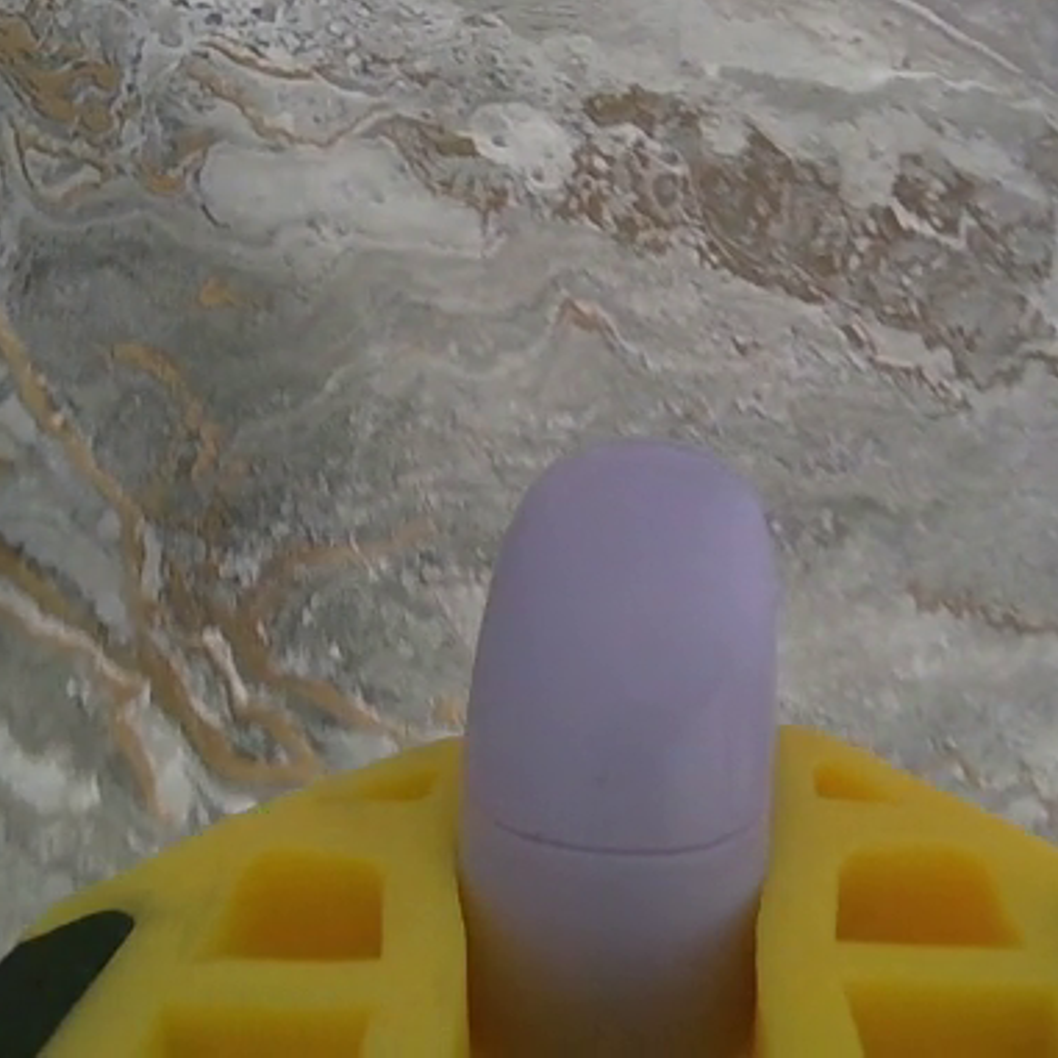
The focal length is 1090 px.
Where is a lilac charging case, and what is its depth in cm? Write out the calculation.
Position in the image: (615, 645)
Opposite edges: (466, 740), (773, 760)
Size in the image = √((773 - 466)² + (760 - 740)²) = 308 px
Actual size ≈ 1.9 cm
Depth = focal length · actual size / size in the image = 1090 · 1.9 / 308 = 6.7 cm
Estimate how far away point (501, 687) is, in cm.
6.8
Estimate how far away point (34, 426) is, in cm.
12.3
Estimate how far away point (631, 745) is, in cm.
6.4
